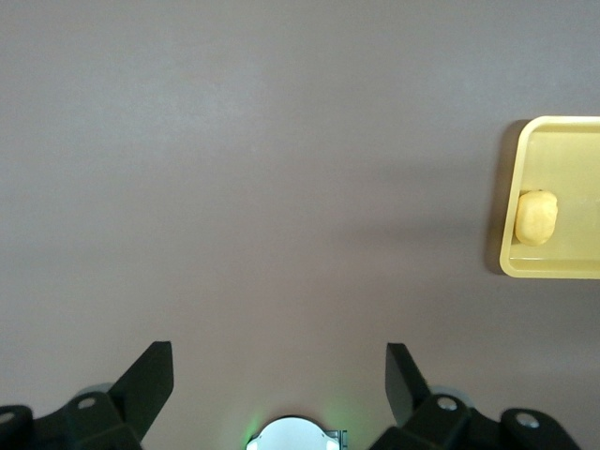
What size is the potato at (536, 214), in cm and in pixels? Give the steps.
True size ≈ 8.8 cm
Edges: (532, 245), (540, 190)
Size in pixels = √((540 − 532)² + (245 − 190)²) = 56 px
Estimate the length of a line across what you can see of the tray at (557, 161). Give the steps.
True size ≈ 26.5 cm
Edges: (549, 116), (549, 277)
Size in pixels = 277 − 116 = 161 px
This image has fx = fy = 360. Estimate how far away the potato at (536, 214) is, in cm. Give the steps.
Distance from the camera = focal length × true size / size in pixels = 360 × 8.8 / 56 = 56.6 cm
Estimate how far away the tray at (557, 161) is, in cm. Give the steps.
Distance from the camera = focal length × true size / size in pixels = 360 × 26.5 / 161 = 59.3 cm
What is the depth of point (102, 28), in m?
0.553
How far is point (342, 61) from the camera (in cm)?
55.4
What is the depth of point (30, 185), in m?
0.618
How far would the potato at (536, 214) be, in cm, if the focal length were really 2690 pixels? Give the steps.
Distance from the camera = focal length × true size / size in pixels = 2690 × 8.8 / 56 = 422.7 cm
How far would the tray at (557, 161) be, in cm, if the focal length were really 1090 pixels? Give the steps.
Distance from the camera = focal length × true size / size in pixels = 1090 × 26.5 / 161 = 179.4 cm
